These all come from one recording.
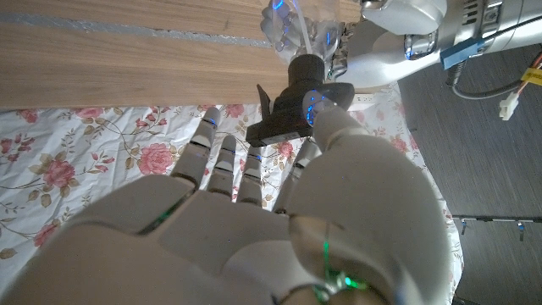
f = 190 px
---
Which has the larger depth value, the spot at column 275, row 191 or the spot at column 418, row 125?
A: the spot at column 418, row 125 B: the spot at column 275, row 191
A
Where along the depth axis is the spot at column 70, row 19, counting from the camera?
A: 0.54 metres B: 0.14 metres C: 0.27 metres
C
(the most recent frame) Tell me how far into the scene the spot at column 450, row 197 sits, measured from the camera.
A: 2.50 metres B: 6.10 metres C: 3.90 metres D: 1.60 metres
D
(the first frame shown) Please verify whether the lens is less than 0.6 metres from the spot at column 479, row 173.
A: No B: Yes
A
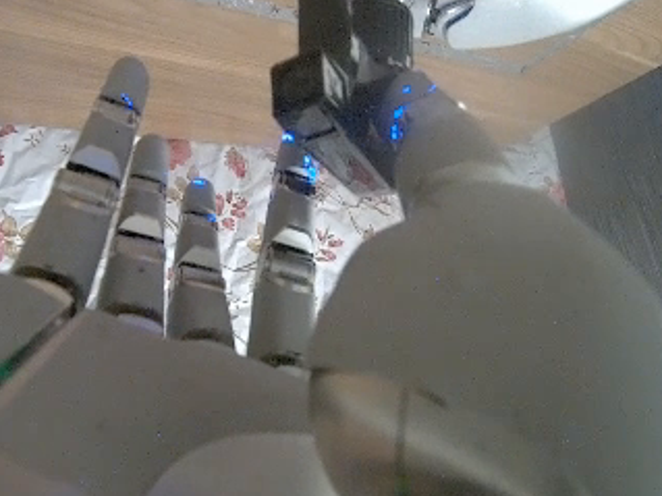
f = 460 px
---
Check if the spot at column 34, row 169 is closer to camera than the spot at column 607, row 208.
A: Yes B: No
A
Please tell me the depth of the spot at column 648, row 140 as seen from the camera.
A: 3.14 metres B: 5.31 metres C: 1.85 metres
C
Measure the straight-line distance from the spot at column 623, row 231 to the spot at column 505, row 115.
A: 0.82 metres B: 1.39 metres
B
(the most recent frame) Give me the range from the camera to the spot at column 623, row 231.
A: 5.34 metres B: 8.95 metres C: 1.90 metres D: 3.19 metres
C
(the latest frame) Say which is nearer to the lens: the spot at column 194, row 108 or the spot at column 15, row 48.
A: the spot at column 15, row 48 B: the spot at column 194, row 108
A
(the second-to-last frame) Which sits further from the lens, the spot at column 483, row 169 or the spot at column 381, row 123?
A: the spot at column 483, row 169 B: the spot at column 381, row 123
A
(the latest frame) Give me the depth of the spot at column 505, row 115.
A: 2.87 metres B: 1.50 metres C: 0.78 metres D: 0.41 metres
C
